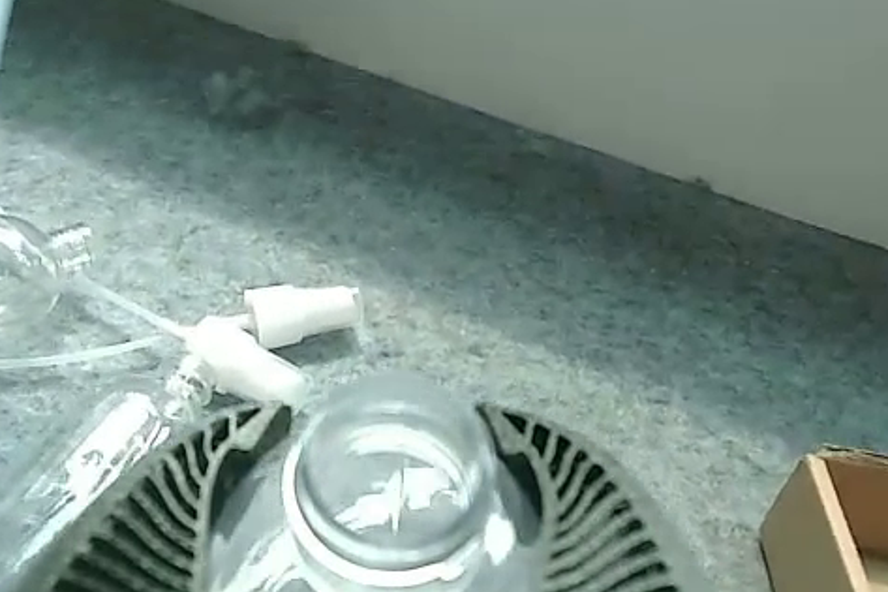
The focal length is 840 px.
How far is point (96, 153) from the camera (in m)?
0.395
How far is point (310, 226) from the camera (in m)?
0.378
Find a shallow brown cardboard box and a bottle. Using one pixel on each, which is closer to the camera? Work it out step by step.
Shallow brown cardboard box: at (873, 540), depth ≈ 27.8 cm
Bottle: at (374, 570), depth ≈ 10.3 cm
Depths: 10.3 < 27.8
Closer to the camera: bottle
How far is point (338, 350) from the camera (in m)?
0.320
